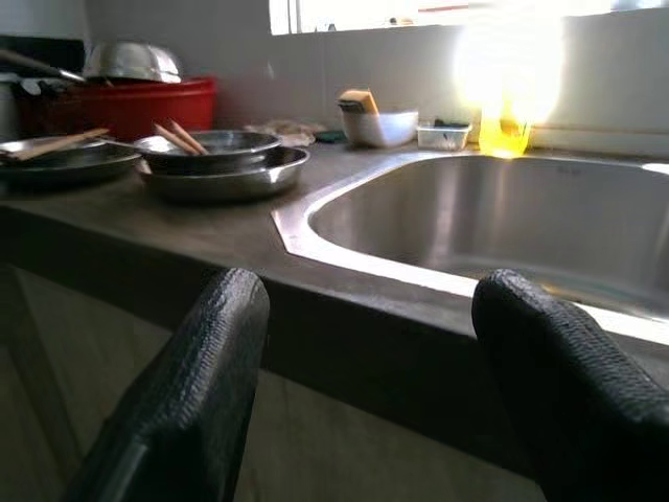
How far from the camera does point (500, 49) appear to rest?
25.21 inches

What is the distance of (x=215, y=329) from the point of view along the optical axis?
0.070 metres

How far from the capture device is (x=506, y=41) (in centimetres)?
63.3

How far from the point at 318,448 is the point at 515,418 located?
0.275m

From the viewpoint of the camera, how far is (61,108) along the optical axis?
0.848 meters

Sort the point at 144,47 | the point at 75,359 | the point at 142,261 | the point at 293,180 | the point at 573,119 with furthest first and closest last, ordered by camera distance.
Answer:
the point at 144,47
the point at 573,119
the point at 75,359
the point at 293,180
the point at 142,261

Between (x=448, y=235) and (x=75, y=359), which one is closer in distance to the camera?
(x=75, y=359)

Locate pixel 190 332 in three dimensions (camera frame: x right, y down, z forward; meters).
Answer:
(-0.023, 0.014, 0.070)

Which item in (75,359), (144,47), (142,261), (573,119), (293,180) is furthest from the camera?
(144,47)

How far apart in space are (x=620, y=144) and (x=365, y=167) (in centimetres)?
37.3

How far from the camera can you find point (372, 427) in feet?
0.922

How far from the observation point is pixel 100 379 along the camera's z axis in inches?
20.27

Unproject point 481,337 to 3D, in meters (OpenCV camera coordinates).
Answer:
(0.035, 0.022, 0.100)

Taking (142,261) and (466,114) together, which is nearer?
(142,261)

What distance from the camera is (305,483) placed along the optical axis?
0.355 meters

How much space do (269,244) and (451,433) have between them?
0.562 ft

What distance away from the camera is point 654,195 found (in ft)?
1.777

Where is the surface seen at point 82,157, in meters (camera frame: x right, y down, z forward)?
(-0.298, -0.104, 0.506)

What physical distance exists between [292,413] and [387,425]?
0.085 metres

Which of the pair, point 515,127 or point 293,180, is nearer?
point 293,180

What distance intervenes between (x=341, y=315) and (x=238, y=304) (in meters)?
0.162

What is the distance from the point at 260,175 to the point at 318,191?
0.233 ft

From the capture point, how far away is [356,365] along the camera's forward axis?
0.812 feet
